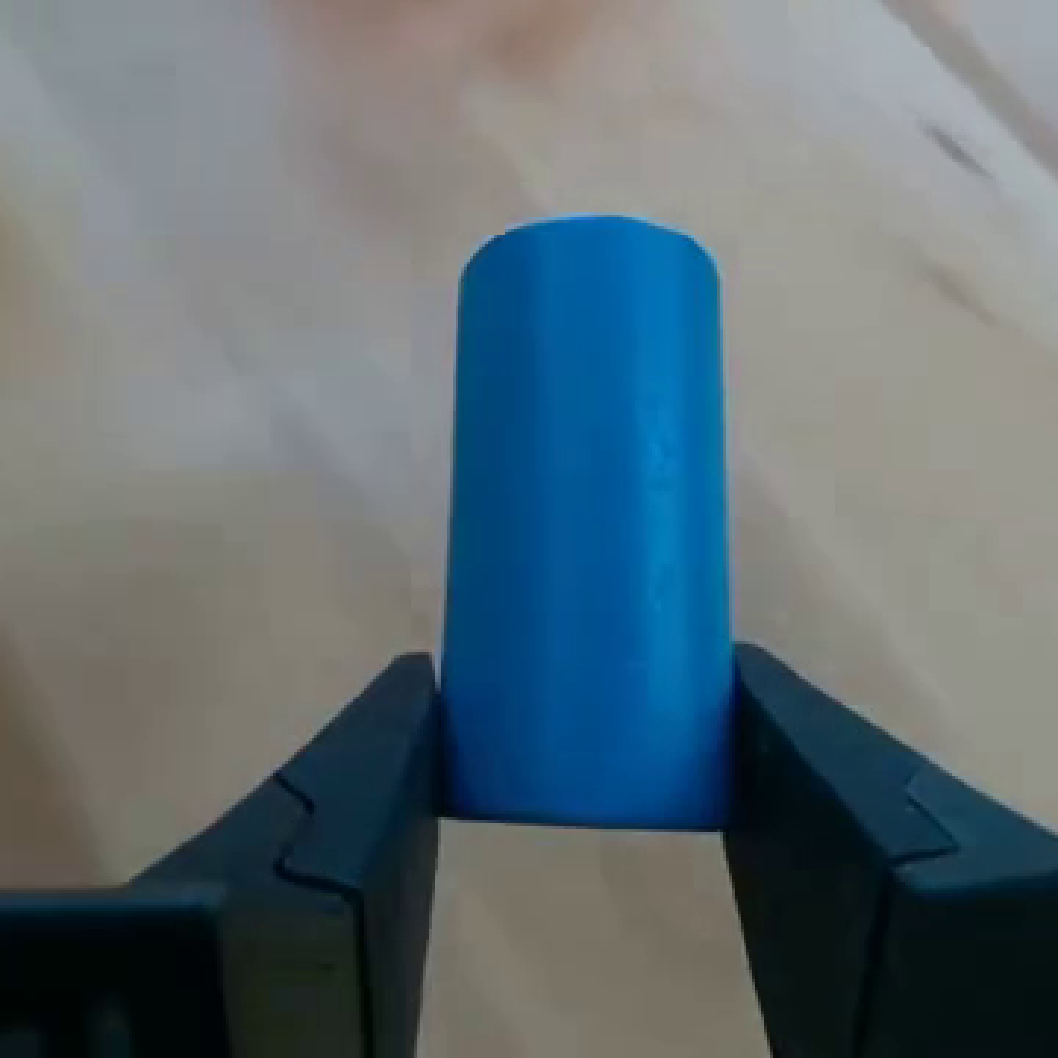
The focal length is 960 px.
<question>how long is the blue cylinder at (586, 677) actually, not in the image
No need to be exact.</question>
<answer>Maybe 6 cm.</answer>
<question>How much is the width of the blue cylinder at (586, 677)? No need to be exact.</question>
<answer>3 cm wide.</answer>
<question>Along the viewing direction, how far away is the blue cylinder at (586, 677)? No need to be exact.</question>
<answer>Around 9 cm.</answer>
